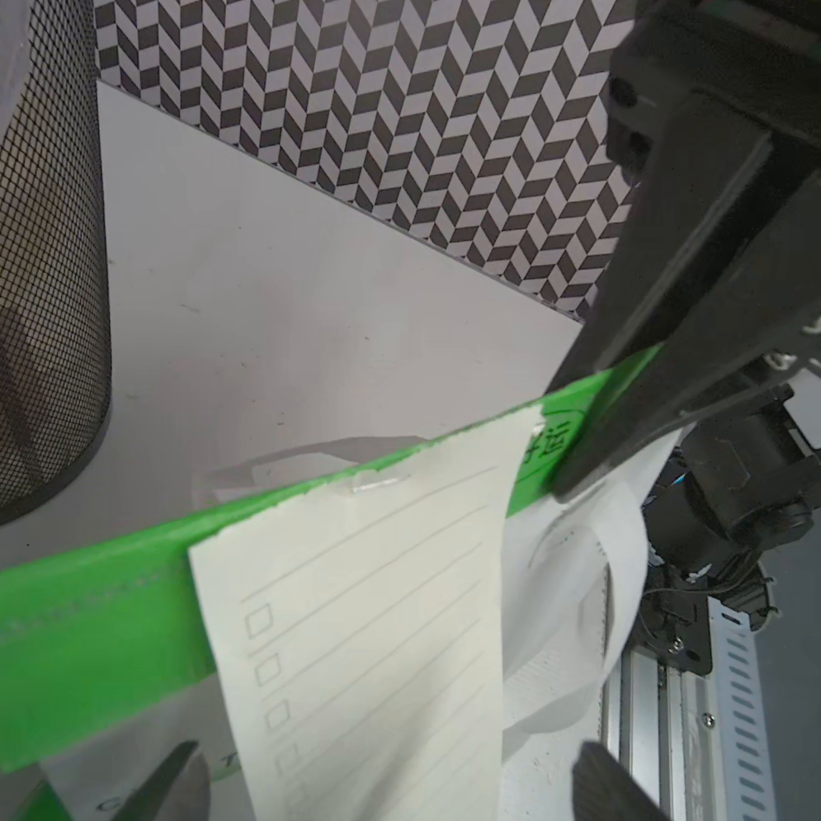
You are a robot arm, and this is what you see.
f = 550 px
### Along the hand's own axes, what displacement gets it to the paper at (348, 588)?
Left 0.3 cm, up 2.5 cm, forward 1.1 cm.

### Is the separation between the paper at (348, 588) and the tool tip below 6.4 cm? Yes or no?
Yes.

